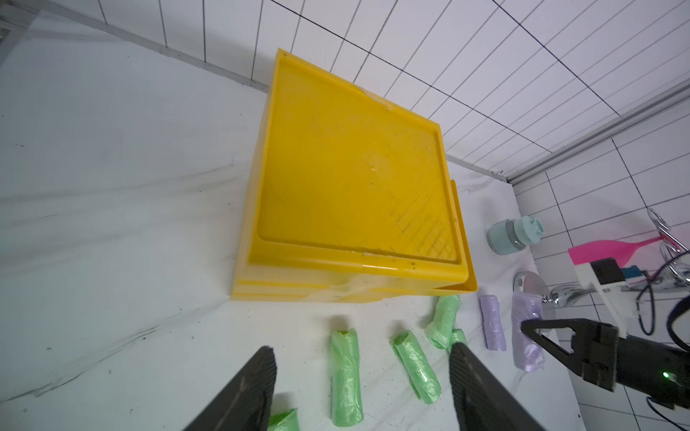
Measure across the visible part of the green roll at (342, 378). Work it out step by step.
Actual size ≈ 3.9 cm
Edge pixels: (331, 379), (359, 377)
Apparent size = √((359 - 331)² + (379 - 377)²) = 28 px
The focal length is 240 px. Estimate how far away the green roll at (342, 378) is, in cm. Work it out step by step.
Distance = focal length · actual size / apparent size = 240 · 3.9 / 28 = 33.4 cm
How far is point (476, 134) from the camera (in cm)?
67.4
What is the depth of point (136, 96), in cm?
35.4
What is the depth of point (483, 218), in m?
0.687
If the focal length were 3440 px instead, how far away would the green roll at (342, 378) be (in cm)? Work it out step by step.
Distance = focal length · actual size / apparent size = 3440 · 3.9 / 28 = 479.1 cm
